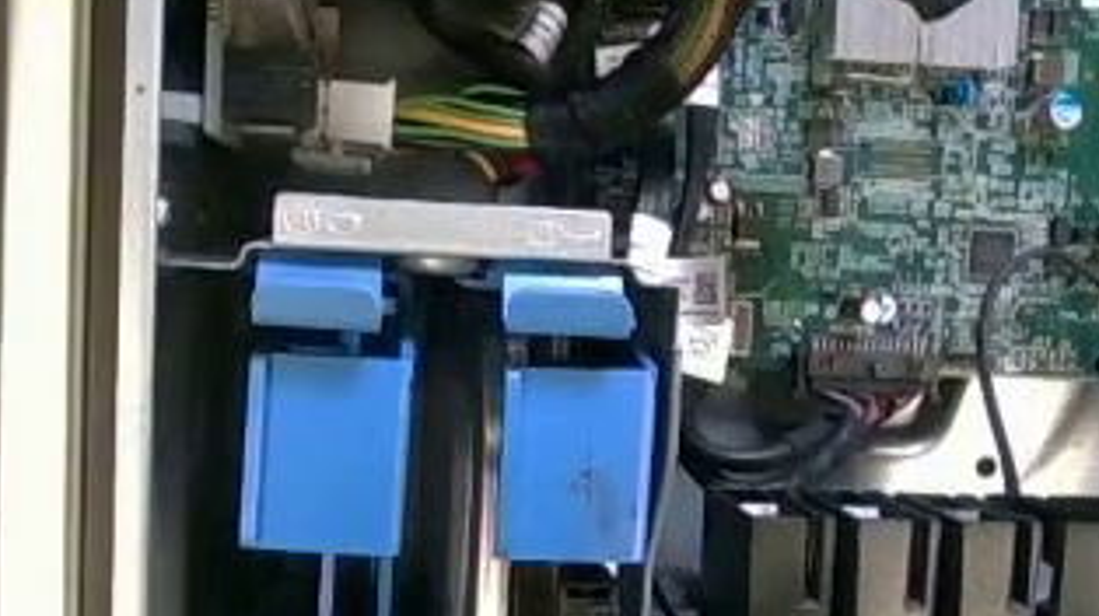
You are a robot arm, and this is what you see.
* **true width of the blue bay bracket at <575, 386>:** 21 mm
